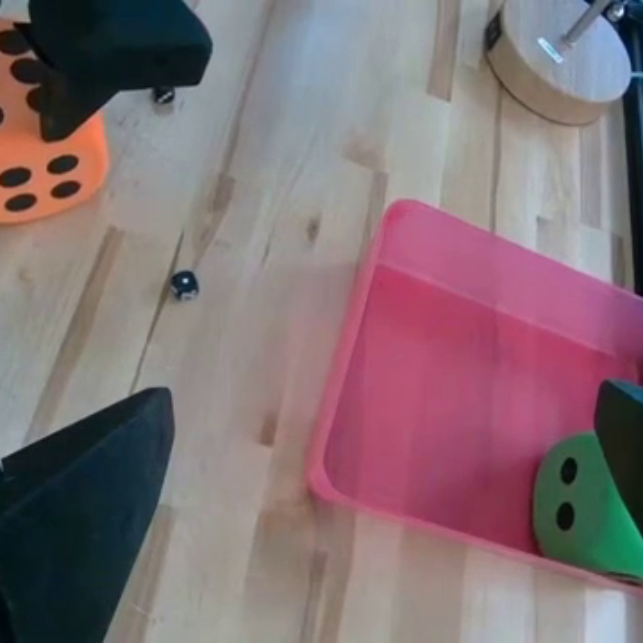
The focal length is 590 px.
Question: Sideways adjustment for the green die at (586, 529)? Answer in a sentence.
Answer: To line the gripper up with the green die at (586, 529), it needs to move 12.6 centimeters to the right.

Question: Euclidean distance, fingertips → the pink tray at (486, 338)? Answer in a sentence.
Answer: Measured at the fingertips, my distance to the pink tray at (486, 338) is 32.9 centimeters.

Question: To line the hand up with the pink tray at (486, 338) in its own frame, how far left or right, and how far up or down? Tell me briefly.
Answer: Shift 9.1 centimeters to the right and 10.7 centimeters down.

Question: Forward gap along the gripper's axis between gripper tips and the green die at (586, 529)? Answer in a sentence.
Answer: The along-axis distance from the fingertips to the green die at (586, 529) works out to 17.2 centimeters.

